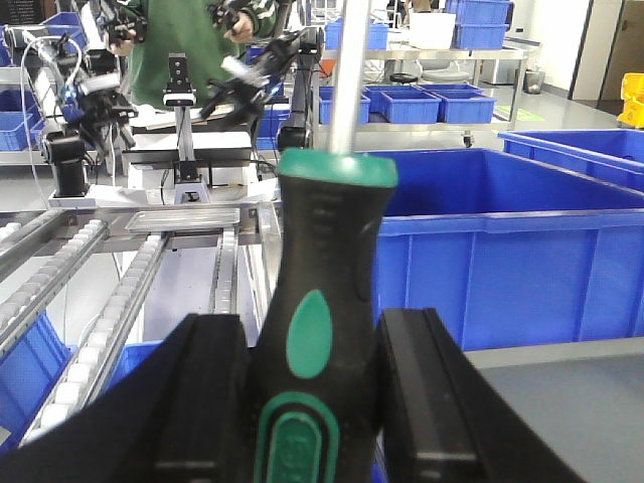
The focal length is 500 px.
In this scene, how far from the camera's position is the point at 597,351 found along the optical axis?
0.549 meters

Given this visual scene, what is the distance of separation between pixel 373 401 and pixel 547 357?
52.3cm

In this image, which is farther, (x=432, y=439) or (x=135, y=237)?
(x=135, y=237)

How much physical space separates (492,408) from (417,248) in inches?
17.12

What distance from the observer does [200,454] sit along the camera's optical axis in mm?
68

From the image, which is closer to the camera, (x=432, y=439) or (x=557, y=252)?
(x=432, y=439)

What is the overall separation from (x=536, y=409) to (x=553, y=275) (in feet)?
0.469

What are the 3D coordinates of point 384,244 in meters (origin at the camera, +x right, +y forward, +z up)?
(0.075, 0.502, -0.024)

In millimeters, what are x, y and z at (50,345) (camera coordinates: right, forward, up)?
(-572, 1104, -277)

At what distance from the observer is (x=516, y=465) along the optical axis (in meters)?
0.065

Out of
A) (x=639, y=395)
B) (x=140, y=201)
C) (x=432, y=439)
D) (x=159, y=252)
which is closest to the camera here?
(x=432, y=439)

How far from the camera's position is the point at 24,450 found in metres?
0.065

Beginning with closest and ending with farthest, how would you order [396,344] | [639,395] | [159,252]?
[396,344], [639,395], [159,252]

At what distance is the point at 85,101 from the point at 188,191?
0.396 meters

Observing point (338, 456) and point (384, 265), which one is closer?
point (338, 456)

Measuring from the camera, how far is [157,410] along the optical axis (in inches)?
2.94

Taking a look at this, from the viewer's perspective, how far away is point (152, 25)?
68.15 inches

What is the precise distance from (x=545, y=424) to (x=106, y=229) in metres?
0.969

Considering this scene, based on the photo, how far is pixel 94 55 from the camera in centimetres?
122.2

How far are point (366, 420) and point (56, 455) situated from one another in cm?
5.5

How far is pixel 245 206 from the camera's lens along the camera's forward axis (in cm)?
118.4

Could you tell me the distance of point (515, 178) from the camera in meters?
0.834

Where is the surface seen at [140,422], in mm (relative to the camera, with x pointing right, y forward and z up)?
(-24, 71, -28)
